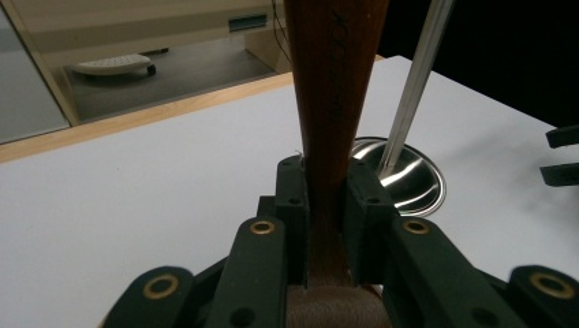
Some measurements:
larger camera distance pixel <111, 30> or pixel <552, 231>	Pixel <111, 30>
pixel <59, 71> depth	134.5 cm
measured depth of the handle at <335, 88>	7.0 cm
